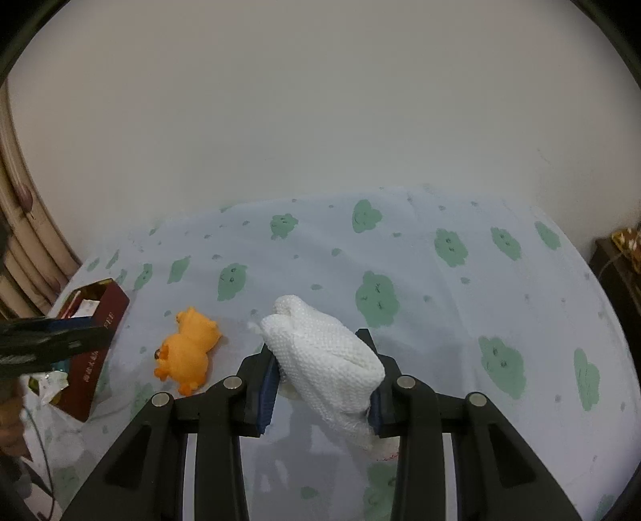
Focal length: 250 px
[request] Looking at this photo, what's the depth of the pale tablecloth located at (421, 289) in centimetres? Number only.
[reply] 23.1
[request] Say which is more distant from the camera: the plain wall located at (321, 100) or the surface at (386, 305).
[reply] plain wall located at (321, 100)
[request] What distance is the surface at (333, 464) from the camera at in centimetres? Number only.
[reply] 13.2
[request] Which is the far one, the surface at (417, 185) or the surface at (186, 293)?
[reply] surface at (417, 185)
[request] What is the distance between the camera and the surface at (349, 431) in centimetres? Number only.
[reply] 8.2
[request] Could you work out the distance between the surface at (186, 293) and the surface at (327, 225) in centimetres? Number only.
[reply] 21.6
